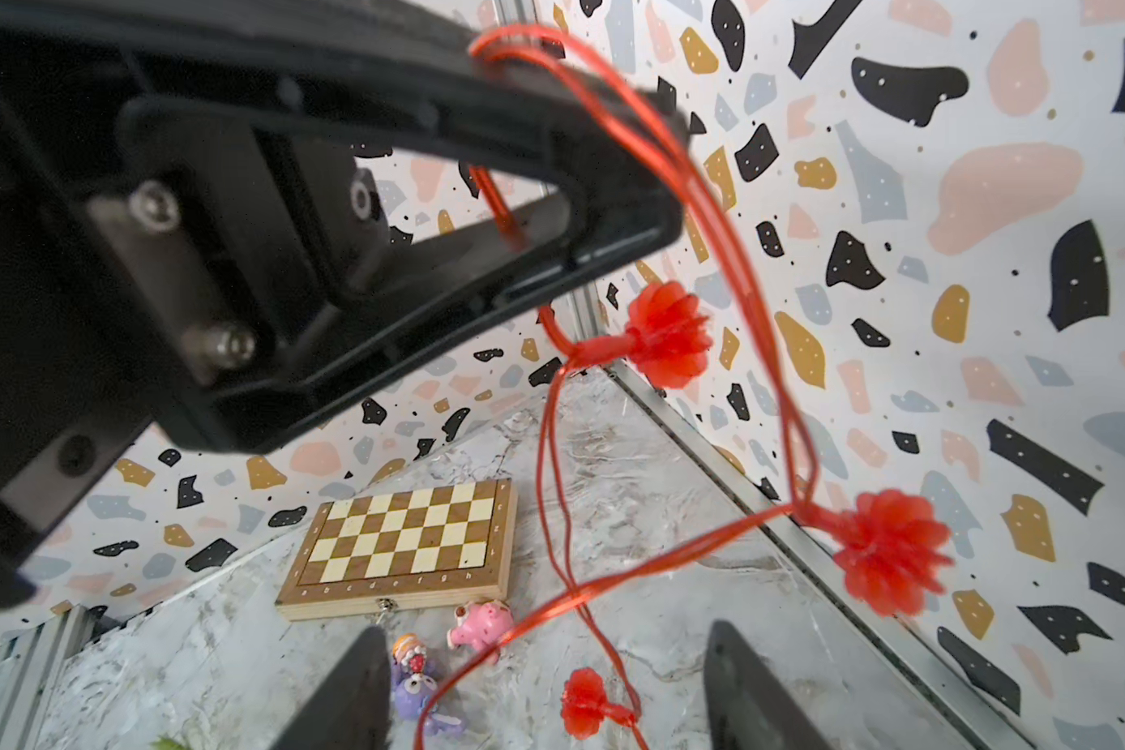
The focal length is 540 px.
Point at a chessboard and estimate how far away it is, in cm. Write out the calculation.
Location: (417, 549)
Opposite edges: (388, 493), (401, 607)
Size in the image = sqrt((401 - 388)**2 + (607 - 493)**2) = 115 px
True size ~ 12.5 cm
Distance = focal length * true size / size in the image = 540 * 12.5 / 115 = 58.7 cm
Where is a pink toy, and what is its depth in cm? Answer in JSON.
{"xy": [481, 619], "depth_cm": 48.4}
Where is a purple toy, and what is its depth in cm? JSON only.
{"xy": [411, 660], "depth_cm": 46.8}
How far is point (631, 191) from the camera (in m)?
0.069
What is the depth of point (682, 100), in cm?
42.9
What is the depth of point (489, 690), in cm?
46.8
